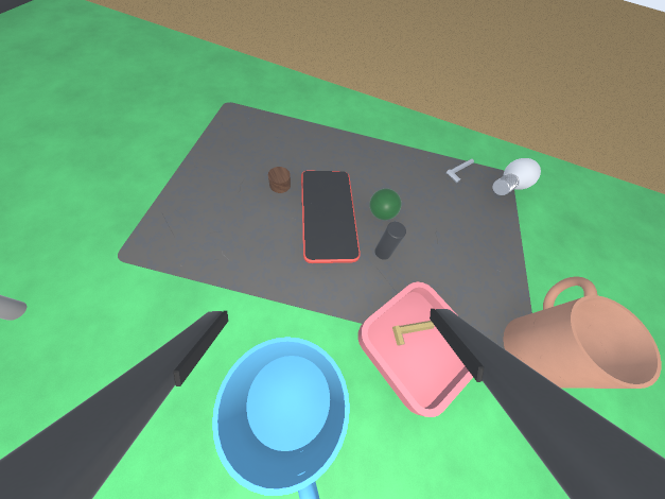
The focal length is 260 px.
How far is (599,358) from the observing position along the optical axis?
27.3 centimetres

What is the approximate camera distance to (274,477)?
0.559 ft

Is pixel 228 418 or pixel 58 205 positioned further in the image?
pixel 58 205

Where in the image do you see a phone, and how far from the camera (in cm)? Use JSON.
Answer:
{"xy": [328, 218], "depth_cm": 35.4}

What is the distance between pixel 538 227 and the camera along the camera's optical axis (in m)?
0.398

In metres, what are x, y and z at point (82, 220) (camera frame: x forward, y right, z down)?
(0.324, -0.308, -0.037)

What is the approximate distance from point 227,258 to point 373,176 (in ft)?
0.805

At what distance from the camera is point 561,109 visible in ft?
5.638

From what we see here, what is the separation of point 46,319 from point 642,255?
773 mm

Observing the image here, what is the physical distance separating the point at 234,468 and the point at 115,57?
2.182 ft

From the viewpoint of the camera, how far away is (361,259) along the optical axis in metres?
0.340

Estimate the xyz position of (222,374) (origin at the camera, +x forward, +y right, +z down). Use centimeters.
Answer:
(26.5, -11.0, 12.4)

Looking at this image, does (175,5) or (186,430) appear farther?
(175,5)

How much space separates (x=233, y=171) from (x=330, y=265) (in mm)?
202

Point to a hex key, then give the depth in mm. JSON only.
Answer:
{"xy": [408, 329], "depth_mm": 294}

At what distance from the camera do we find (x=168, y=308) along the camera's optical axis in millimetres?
288

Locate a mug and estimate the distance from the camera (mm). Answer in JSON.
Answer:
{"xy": [281, 417], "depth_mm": 251}

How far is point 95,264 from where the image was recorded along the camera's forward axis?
0.301 metres

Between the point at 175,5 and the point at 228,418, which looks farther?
the point at 175,5

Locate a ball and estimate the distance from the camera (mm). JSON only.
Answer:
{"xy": [385, 204], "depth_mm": 337}

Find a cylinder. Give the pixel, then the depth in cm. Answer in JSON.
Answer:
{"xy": [390, 240], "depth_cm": 30.0}

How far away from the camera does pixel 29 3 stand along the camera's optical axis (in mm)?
524

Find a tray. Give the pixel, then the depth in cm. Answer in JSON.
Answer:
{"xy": [418, 354], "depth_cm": 29.1}
